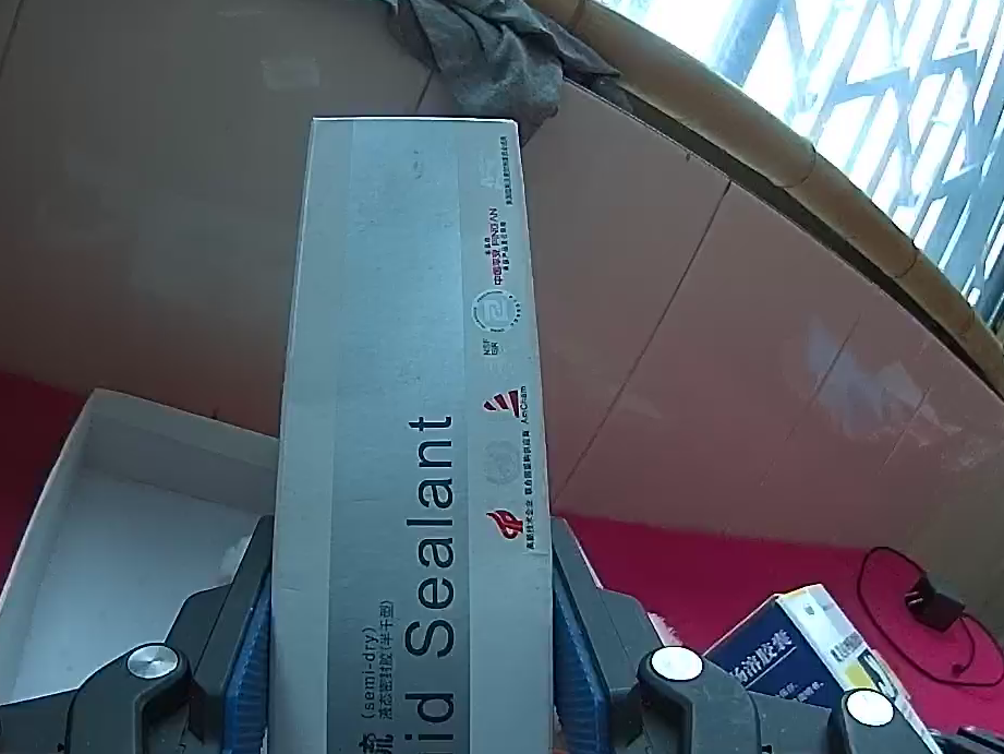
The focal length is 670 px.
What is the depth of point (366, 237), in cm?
11.9
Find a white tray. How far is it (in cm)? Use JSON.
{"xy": [70, 528], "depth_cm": 25.1}
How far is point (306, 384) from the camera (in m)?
0.11
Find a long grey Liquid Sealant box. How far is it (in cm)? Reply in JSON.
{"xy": [413, 539], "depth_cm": 9.8}
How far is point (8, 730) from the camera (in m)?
0.07
